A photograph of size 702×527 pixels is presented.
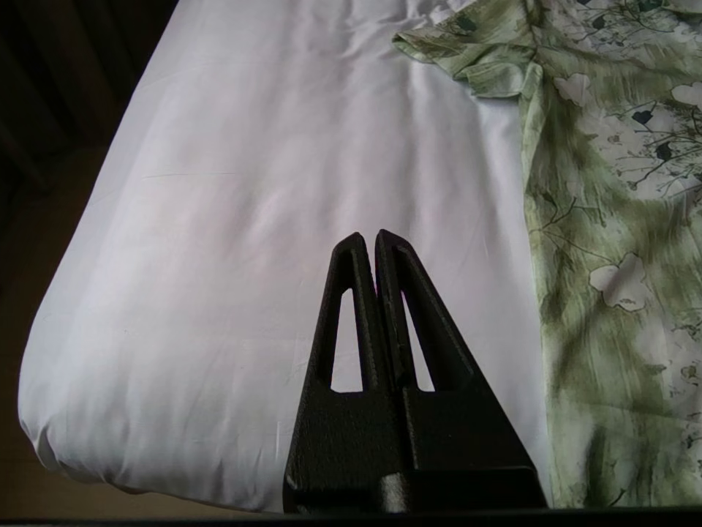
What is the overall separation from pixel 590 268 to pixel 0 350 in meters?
1.238

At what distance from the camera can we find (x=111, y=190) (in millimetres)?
381

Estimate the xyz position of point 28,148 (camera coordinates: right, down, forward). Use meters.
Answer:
(-0.898, -0.321, 1.284)

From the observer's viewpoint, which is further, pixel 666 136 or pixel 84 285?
pixel 666 136

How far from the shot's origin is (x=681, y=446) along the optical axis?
293 mm

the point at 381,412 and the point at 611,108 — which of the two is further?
the point at 611,108

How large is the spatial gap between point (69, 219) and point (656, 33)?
137.7cm

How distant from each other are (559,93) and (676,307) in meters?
0.232

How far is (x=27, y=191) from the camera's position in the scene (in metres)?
1.284

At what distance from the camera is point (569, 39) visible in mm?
529

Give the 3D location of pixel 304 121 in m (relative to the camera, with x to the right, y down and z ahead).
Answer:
(-0.044, -0.132, 0.445)

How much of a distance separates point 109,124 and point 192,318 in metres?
1.411

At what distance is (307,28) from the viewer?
1.780ft

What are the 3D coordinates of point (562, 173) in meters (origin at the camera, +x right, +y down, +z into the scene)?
(0.175, -0.074, 0.407)

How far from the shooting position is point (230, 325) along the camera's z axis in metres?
0.328

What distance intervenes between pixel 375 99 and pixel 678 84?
29.0 centimetres

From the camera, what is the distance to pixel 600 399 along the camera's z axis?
29.9cm

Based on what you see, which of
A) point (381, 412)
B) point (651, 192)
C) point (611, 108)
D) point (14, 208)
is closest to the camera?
point (381, 412)

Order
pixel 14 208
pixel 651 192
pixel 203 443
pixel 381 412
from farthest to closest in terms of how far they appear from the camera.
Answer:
pixel 14 208, pixel 651 192, pixel 203 443, pixel 381 412

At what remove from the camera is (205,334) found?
324 millimetres

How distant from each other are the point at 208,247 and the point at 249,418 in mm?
132

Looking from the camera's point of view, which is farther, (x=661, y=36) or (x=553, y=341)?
(x=661, y=36)

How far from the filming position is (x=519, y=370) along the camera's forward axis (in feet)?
1.016
